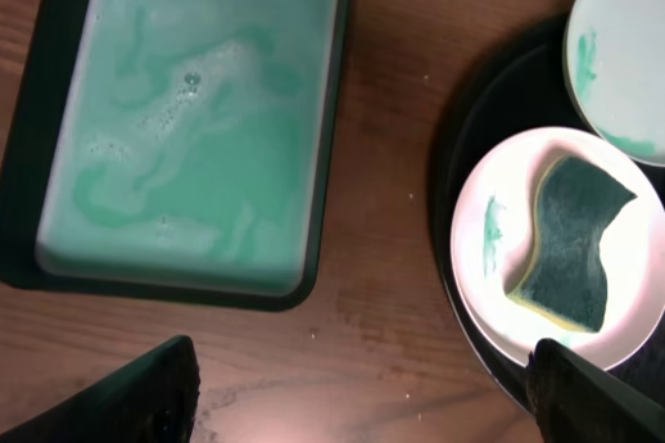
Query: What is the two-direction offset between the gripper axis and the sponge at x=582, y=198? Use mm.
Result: You'd move 158 millimetres right and 50 millimetres down.
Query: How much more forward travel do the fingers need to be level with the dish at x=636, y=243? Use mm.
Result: 216 millimetres ahead.
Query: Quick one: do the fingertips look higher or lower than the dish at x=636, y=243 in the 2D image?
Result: The fingertips are lower in the 2D image.
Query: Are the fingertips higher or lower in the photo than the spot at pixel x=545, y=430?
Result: In the photo, the fingertips appear higher than the spot at pixel x=545, y=430.
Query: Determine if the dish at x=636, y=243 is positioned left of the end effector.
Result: No
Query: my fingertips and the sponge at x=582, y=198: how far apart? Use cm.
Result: 26.2 centimetres in a straight line.
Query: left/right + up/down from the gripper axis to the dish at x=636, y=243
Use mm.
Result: Move 218 millimetres right and 96 millimetres down.
